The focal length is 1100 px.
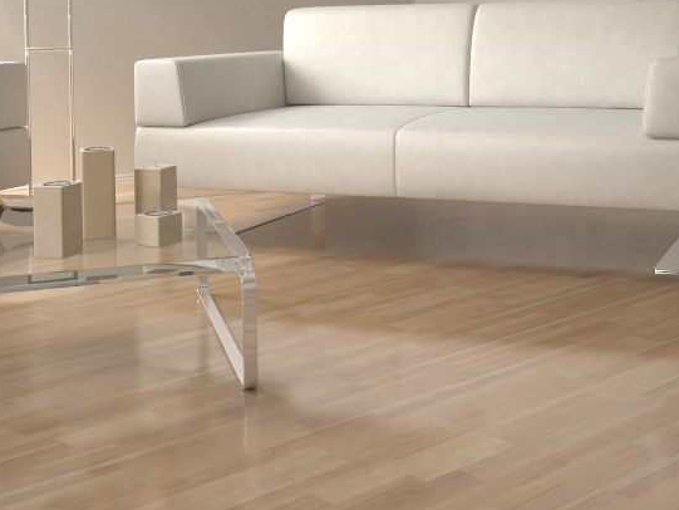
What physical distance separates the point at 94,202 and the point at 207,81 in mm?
1220

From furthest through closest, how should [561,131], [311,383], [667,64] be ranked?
[561,131]
[667,64]
[311,383]

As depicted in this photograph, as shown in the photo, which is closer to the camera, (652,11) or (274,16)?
(652,11)

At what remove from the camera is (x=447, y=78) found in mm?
3617

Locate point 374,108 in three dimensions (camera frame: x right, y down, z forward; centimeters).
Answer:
(11, -47, 354)

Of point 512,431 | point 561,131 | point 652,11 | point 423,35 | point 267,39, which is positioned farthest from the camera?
point 267,39

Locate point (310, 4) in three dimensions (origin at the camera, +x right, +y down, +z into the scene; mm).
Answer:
(-158, -1273, 5573)

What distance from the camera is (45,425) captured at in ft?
6.76

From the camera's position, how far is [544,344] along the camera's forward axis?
7.81ft

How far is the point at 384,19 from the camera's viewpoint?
3.74 metres

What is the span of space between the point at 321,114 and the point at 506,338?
120cm

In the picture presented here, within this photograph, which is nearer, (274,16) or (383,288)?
(383,288)

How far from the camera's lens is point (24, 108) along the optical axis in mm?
3530

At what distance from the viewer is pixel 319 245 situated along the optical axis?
11.4 feet

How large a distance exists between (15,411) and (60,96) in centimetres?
293

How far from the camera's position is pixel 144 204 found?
7.84ft

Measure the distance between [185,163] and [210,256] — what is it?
130 centimetres

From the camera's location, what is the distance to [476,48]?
141 inches

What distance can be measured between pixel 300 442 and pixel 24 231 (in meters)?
0.90

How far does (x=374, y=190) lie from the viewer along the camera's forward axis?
10.3 feet

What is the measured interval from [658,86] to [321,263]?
1.08 metres

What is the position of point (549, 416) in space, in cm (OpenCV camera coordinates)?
(36, 27, 198)

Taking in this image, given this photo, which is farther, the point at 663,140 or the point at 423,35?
the point at 423,35
